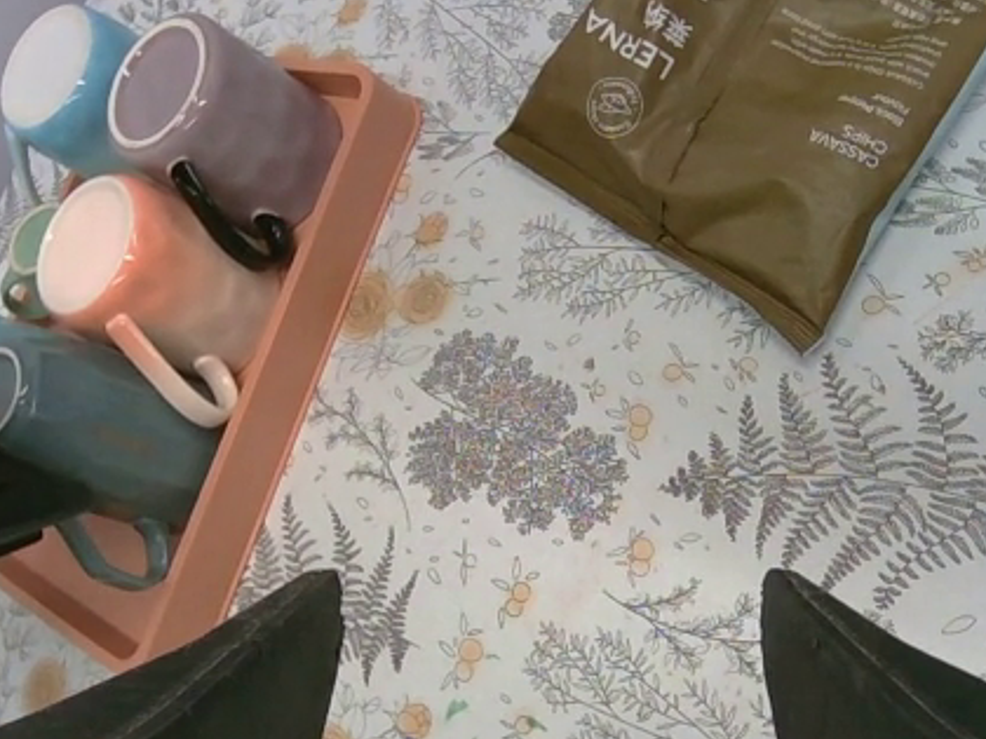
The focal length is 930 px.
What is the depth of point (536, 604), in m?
0.415
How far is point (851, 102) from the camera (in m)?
0.362
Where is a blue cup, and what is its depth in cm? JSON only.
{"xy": [64, 62], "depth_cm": 48.5}
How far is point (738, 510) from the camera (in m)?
0.384
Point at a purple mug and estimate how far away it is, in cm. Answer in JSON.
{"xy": [210, 118], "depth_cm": 43.9}
